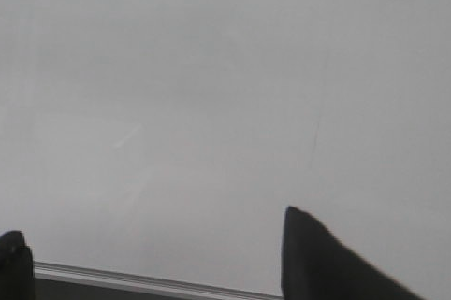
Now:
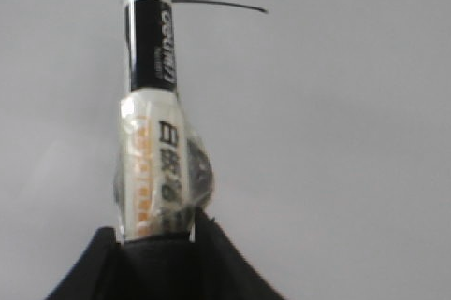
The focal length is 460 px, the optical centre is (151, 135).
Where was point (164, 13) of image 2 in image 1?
out of view
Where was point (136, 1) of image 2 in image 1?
out of view
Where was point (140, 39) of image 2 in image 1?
out of view
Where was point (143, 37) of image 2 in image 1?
out of view
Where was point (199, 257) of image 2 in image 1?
on the gripper
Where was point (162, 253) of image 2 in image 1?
on the gripper
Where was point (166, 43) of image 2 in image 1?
out of view
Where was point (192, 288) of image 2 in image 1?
on the gripper
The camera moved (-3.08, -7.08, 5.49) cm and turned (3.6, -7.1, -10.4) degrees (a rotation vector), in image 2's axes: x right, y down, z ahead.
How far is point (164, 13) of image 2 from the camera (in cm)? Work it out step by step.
Same point in image 1: out of view, so can't triangulate
Depth by eye ≈ 13.6 cm
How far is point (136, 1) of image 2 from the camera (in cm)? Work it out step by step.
Same point in image 1: out of view, so can't triangulate
Depth by eye ≈ 13.7 cm
